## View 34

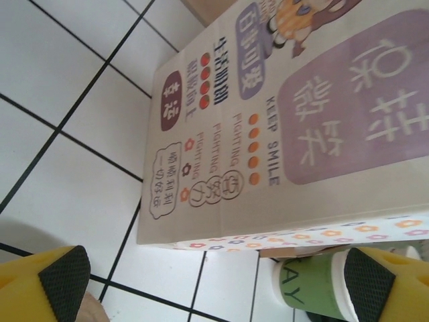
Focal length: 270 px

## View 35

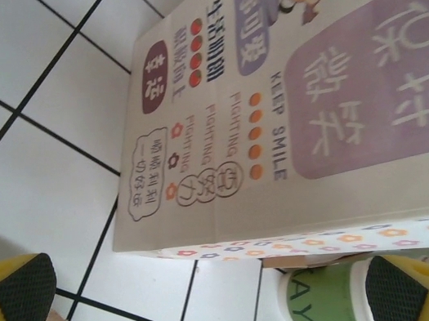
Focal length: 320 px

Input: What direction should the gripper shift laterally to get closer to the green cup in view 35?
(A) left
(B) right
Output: B
